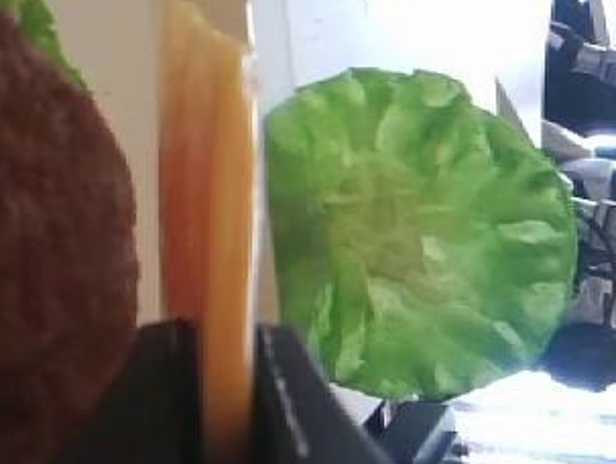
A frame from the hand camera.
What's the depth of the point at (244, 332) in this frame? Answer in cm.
9.9 centimeters

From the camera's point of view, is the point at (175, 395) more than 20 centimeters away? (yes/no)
no

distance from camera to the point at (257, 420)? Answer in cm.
10.0 centimeters

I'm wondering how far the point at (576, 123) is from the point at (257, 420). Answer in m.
1.910 meters

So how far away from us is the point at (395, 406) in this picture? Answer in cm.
51.7 centimeters

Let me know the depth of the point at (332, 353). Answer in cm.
36.6 centimeters

